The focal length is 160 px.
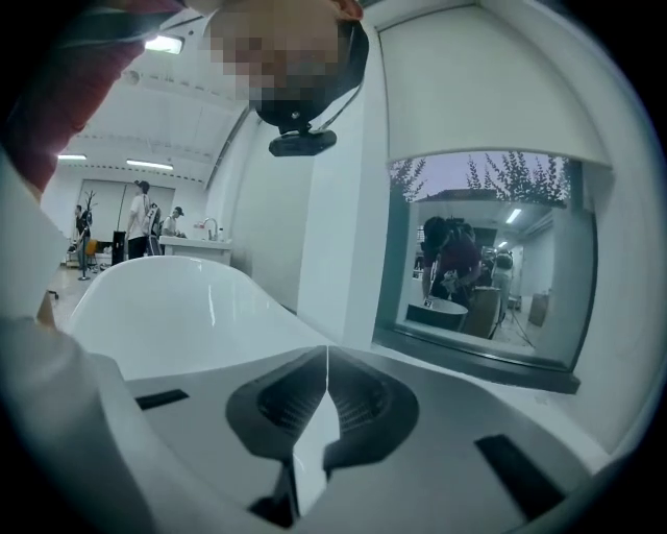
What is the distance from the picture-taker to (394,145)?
1.519 feet

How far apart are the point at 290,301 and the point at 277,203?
0.65 metres

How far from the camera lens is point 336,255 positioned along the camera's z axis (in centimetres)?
43.1

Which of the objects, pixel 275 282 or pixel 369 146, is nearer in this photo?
pixel 369 146

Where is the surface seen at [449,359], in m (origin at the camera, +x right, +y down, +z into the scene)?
(0.410, 0.311, 0.422)

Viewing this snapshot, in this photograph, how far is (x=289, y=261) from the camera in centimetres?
86.7

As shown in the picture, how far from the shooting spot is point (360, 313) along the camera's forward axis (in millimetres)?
460

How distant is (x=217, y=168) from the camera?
9.689 feet

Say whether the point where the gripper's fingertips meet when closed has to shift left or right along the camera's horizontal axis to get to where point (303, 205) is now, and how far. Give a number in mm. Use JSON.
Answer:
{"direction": "left", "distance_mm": 138}

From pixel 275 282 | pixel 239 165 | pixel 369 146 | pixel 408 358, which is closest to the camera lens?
pixel 369 146

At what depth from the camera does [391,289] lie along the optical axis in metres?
0.77

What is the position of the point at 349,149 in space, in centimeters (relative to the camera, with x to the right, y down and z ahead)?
(5.6, -35.7, 40.3)

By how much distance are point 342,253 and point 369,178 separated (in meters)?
0.24

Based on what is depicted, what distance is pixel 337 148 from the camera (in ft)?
1.43

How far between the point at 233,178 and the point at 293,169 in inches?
49.38

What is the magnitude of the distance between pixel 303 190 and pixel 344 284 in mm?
645

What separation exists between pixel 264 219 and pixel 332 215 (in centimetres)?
86.3

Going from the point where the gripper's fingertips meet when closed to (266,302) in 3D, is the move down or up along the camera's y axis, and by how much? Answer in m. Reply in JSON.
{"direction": "down", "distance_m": 0.081}

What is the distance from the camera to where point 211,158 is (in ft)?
8.99

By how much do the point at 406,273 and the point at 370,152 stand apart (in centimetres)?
57.9

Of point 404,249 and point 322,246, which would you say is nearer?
point 322,246

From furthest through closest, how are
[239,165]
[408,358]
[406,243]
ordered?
[239,165]
[406,243]
[408,358]

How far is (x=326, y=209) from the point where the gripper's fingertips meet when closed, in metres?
0.42

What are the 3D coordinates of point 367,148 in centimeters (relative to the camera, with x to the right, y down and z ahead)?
(10.7, -35.4, 39.0)

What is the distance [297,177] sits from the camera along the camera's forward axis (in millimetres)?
854

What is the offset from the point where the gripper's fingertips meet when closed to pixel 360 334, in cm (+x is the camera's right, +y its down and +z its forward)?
(10.1, 15.7, 37.3)

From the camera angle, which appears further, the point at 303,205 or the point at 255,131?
the point at 255,131
